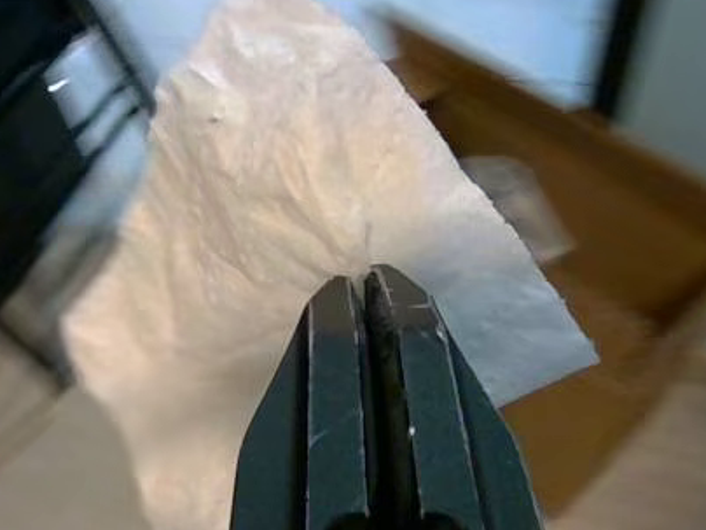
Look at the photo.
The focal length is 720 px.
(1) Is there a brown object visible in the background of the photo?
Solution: Yes, there is.
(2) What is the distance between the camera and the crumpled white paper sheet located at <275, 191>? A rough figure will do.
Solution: 5 inches
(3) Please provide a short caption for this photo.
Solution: A dark gripper holding a pale sheet
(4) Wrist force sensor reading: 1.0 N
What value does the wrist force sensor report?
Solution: 1.0 N
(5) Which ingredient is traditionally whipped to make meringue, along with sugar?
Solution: Egg whites
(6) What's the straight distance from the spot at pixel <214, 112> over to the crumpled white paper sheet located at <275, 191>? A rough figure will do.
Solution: 1 inch
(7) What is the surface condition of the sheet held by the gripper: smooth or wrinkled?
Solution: Wrinkled
